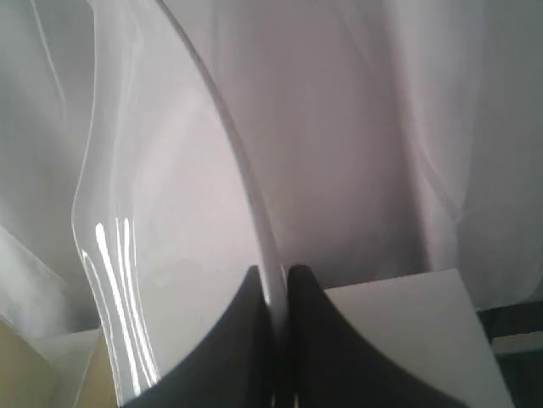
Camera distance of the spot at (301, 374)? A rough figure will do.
0.07 m.

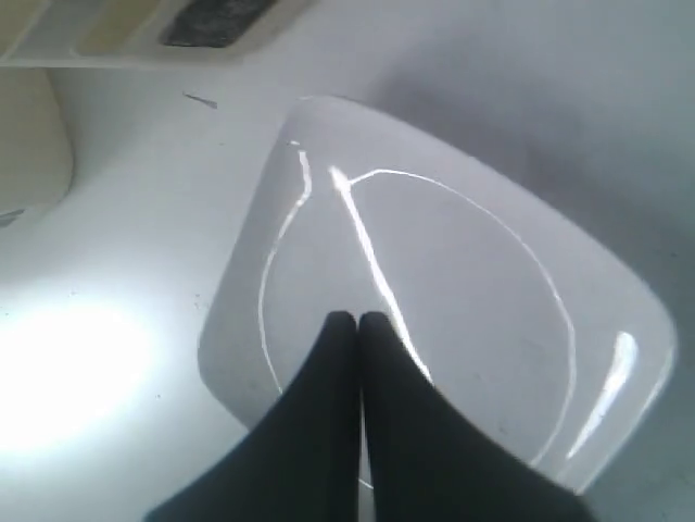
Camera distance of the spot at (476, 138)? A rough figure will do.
0.29 m.

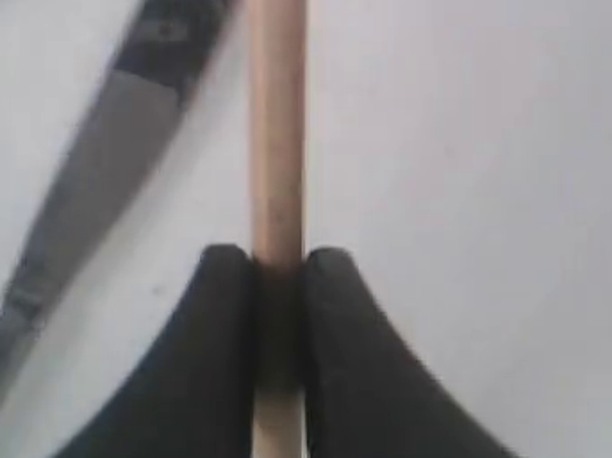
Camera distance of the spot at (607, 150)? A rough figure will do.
0.20 m.

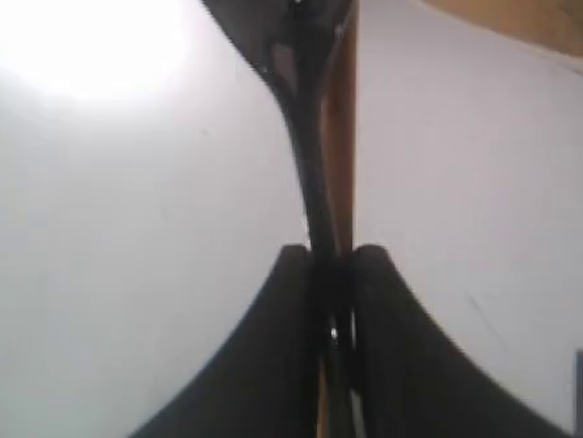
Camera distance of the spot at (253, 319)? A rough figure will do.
0.10 m.

